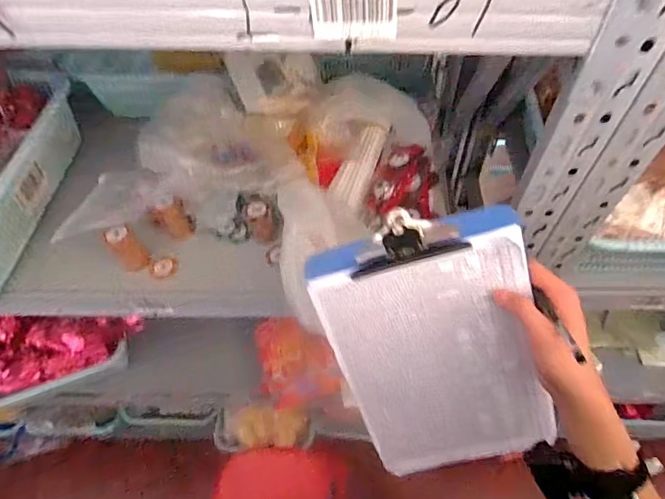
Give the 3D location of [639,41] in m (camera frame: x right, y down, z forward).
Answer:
(0.205, -0.139, 0.266)

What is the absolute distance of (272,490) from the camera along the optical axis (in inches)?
40.42

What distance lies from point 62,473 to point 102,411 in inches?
10.49

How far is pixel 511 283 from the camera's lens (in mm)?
400

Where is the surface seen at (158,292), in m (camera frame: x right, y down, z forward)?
(-0.250, 0.062, 0.634)

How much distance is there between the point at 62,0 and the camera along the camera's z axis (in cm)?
28.3

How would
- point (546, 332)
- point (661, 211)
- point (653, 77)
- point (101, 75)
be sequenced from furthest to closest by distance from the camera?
1. point (101, 75)
2. point (661, 211)
3. point (546, 332)
4. point (653, 77)

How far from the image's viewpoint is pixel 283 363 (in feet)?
3.25

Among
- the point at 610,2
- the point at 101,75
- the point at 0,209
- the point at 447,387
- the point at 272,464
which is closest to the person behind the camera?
the point at 610,2

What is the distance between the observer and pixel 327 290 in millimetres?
428

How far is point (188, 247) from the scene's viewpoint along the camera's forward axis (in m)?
0.64

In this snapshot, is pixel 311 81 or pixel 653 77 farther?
pixel 311 81

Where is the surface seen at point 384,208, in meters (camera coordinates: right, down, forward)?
(0.081, -0.063, 0.647)

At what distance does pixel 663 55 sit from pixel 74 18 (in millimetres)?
399

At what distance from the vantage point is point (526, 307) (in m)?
0.37

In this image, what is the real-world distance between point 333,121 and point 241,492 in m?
0.88

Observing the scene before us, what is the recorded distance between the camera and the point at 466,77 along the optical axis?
69.7 cm

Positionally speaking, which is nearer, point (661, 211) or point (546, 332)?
point (546, 332)

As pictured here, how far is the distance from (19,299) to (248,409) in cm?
75.4

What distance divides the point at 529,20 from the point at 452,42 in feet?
0.16

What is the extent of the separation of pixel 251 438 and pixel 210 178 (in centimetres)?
92.9

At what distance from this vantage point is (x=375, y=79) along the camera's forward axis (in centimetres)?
70.6

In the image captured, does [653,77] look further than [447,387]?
No
